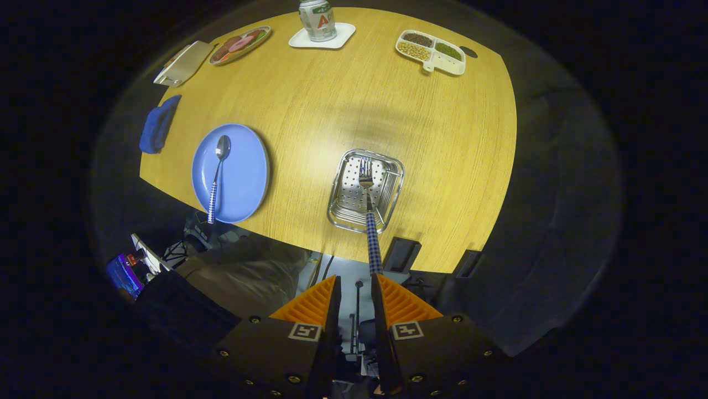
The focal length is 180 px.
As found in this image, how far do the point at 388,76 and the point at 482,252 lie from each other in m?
0.47

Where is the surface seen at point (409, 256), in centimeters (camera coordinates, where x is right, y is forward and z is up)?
(10.0, 32.9, -11.1)

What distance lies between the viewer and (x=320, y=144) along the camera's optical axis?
11.40 inches

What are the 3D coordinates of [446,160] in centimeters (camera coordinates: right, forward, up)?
(16.4, 29.6, 9.7)

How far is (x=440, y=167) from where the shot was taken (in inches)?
11.79

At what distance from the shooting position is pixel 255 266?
1.349ft

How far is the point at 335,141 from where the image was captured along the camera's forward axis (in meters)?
0.29

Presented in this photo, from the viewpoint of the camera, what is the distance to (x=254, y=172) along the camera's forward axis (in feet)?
0.95

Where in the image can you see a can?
(317, 19)

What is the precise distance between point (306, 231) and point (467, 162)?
0.34m

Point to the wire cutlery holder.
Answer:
[365,191]

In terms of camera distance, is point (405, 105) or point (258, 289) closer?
point (405, 105)

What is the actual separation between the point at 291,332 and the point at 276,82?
0.41m

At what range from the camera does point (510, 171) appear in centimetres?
28.7

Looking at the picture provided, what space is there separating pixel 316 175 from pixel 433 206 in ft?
0.73

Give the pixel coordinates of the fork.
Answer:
(369, 213)

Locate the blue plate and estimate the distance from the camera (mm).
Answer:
(246, 172), 289 mm

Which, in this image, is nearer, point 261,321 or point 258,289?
point 261,321

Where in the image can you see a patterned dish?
[239, 45]

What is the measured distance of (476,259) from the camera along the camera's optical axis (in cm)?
32.7

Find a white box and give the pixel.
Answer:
(182, 64)

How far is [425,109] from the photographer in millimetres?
273

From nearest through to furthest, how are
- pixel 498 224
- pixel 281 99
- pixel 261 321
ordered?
pixel 261 321 → pixel 281 99 → pixel 498 224
